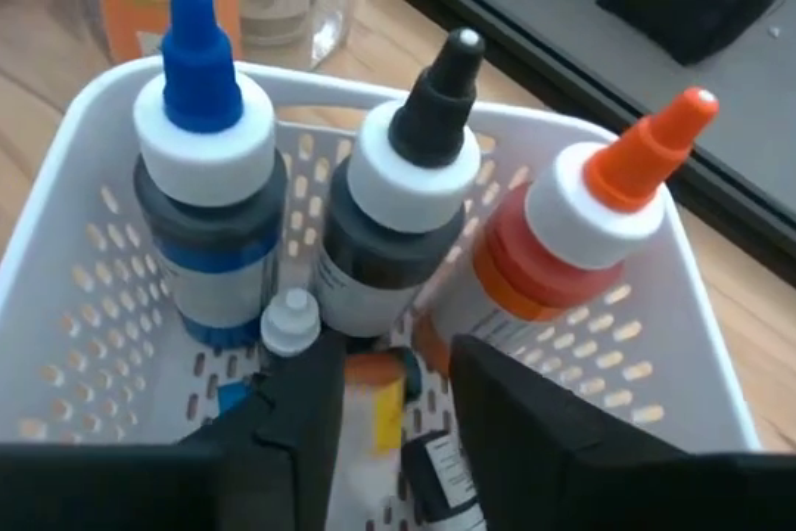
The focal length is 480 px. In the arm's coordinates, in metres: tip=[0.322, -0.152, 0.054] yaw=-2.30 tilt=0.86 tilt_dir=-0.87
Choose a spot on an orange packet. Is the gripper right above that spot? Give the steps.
Orange packet: pixel (381, 398)
Where the gripper would land: (361, 408)
Error right in the image ~ 0.007 m
Error up in the image ~ 0.003 m
Image right, in the arm's axes = (cos(yaw), sin(yaw)) = (cos(-2.30), sin(-2.30)) = (-0.666, -0.746)
Image up, in the arm's axes = (-sin(yaw), cos(yaw)) = (0.746, -0.666)
Move = error right * image right + error up * image up = 0.007 * (-0.666, -0.746) + 0.003 * (0.746, -0.666) = (-0.002, -0.007) m
Target = tip + move = (0.322, -0.152) + (-0.002, -0.007) = (0.320, -0.159) m
Distance to move = sqrt((-0.002)**2 + (-0.007)**2) = 0.007 m
Lined up (within 0.02 m)? 0.007 < 0.02, so yes
